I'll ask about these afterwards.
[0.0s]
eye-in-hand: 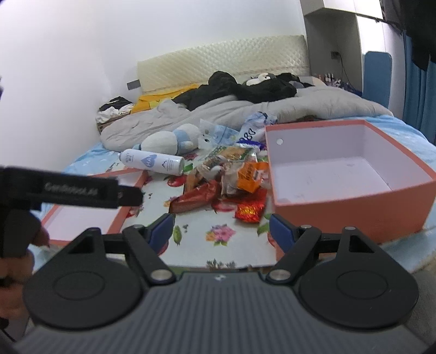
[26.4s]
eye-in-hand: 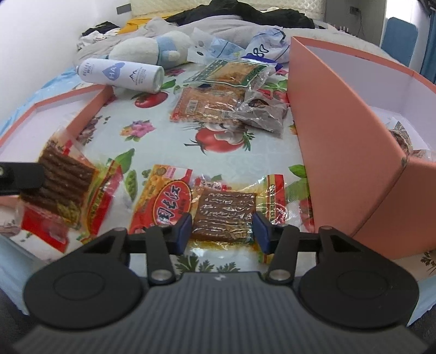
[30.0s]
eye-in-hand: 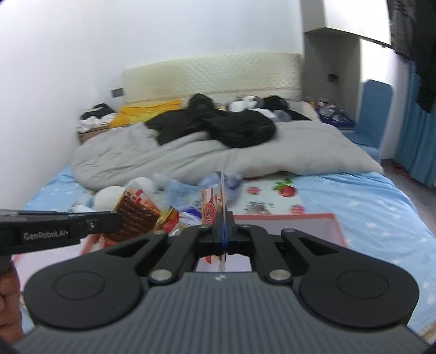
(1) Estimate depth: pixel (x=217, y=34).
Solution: 164.2 cm
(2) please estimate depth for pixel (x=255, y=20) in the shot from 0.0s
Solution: 167.0 cm
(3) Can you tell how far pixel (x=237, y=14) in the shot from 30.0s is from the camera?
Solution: 153.0 cm
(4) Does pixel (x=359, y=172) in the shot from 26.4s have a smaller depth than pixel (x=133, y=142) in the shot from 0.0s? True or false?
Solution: true
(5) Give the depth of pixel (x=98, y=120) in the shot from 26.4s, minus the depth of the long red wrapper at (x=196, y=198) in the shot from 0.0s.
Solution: -12.2 cm
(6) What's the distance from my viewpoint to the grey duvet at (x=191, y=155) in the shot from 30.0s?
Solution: 80.0 cm
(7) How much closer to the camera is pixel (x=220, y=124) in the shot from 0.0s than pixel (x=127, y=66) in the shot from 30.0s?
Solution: 99.9 cm
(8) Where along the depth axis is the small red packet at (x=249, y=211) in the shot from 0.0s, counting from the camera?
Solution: 39.0 cm
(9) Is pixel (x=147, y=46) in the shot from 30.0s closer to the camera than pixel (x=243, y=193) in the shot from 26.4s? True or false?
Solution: false
